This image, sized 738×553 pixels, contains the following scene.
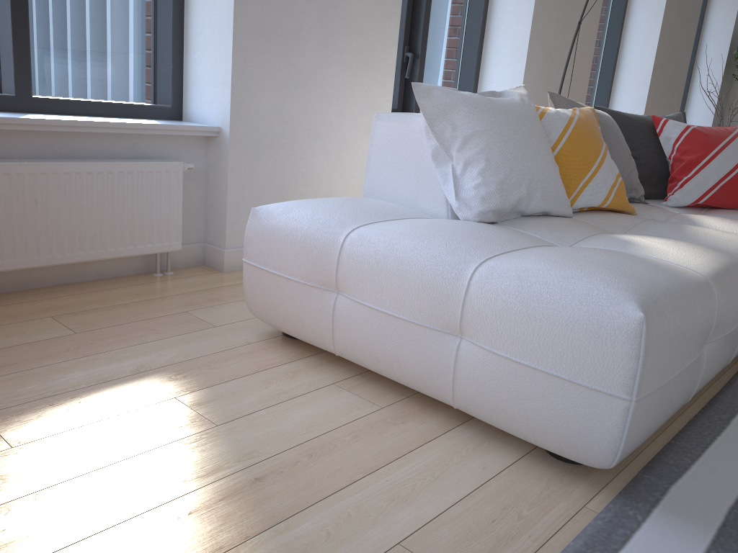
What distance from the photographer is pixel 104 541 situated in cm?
107

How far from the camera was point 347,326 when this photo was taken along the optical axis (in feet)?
5.73

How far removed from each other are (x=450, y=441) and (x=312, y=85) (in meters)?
1.88

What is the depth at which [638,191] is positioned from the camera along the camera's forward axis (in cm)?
276

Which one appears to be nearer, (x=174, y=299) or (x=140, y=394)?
(x=140, y=394)

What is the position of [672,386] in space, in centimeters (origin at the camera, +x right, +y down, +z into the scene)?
(67, 24, 140)

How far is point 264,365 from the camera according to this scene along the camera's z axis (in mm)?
1823

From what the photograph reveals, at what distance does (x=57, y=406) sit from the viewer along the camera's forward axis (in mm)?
1490

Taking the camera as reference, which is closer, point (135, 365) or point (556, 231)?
point (135, 365)

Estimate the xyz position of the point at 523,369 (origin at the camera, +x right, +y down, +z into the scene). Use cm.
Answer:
(33, 20, 138)

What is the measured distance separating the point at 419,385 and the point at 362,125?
1838mm

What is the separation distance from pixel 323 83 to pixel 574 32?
2472 mm

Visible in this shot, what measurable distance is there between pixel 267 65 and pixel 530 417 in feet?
6.17

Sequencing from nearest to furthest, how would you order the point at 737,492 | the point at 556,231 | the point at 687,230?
the point at 737,492, the point at 556,231, the point at 687,230

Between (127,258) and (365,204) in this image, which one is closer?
(365,204)

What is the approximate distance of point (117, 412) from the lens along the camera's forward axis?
1485mm

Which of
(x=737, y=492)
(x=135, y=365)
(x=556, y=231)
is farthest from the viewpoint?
(x=556, y=231)

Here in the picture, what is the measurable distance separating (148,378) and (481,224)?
1.01 m

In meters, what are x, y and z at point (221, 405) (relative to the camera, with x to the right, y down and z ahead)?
(-0.36, 0.32, 1.57)

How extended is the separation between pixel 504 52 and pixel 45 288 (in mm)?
3207

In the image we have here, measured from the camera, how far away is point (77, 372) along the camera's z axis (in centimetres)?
167

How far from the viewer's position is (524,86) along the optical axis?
2307mm

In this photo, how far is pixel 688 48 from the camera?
6.34 metres
